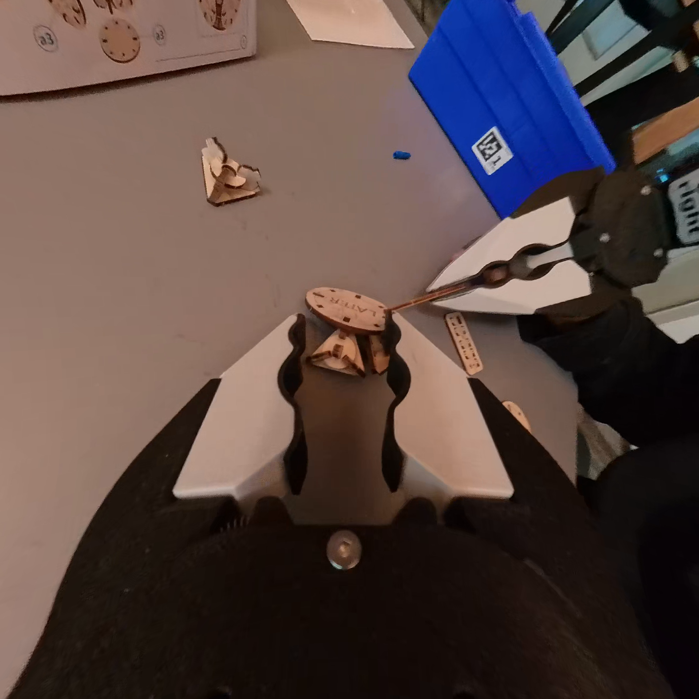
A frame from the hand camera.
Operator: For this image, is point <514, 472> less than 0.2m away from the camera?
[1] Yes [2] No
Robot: [1] Yes
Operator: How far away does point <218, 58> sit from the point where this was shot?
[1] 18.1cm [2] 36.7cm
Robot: [1] 18.1cm
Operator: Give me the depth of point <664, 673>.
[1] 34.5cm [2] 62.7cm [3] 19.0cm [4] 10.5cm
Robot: [3] 19.0cm
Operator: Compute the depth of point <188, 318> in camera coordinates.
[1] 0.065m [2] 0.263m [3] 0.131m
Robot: [3] 0.131m
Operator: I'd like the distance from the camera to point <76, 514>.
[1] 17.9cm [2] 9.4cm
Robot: [2] 9.4cm
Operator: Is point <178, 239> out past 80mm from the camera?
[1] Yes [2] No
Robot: [1] Yes
